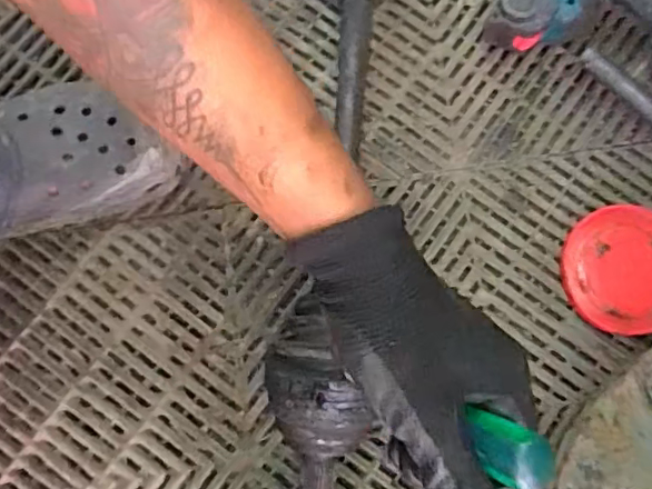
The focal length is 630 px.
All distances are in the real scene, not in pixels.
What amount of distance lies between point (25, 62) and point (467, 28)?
0.381 m

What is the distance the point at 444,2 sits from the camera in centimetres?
54.2

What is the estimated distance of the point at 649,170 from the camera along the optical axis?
1.663ft

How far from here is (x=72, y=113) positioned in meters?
0.507

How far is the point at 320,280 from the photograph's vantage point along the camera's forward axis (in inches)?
11.03

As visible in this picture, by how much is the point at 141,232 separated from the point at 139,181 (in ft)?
0.173

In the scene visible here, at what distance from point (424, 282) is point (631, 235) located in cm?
29.6

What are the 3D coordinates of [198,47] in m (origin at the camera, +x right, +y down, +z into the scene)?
(-0.047, -0.075, 0.241)

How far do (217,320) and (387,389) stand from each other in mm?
286

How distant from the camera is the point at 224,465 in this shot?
0.506 m

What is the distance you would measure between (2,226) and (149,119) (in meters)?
0.283

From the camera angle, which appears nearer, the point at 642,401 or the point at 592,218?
the point at 642,401

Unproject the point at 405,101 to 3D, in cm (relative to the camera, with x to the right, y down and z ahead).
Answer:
(6.9, -12.4, 53.6)

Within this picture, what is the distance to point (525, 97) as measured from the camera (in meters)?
0.525

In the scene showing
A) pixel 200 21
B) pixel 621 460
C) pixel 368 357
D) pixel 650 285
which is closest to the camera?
pixel 200 21

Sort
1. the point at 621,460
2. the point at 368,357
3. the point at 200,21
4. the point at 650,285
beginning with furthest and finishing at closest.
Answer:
the point at 650,285 → the point at 621,460 → the point at 368,357 → the point at 200,21

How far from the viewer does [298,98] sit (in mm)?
261

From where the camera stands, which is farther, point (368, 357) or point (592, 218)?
point (592, 218)

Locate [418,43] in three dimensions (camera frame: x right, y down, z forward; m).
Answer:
(0.082, -0.177, 0.541)

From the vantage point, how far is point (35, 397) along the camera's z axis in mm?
524

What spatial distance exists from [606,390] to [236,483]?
28.4 centimetres

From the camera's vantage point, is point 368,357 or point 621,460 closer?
point 368,357

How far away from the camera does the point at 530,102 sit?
20.66 inches
